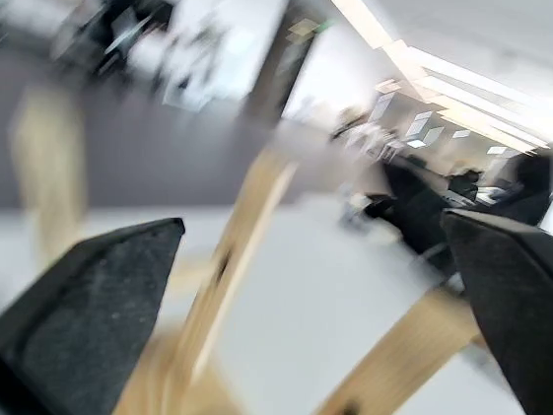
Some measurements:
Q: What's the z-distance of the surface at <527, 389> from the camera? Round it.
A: 0.06m
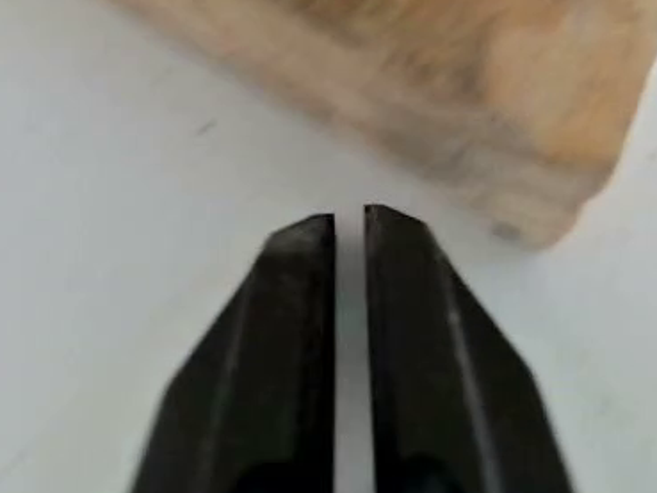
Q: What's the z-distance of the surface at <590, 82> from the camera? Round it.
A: 0.08m
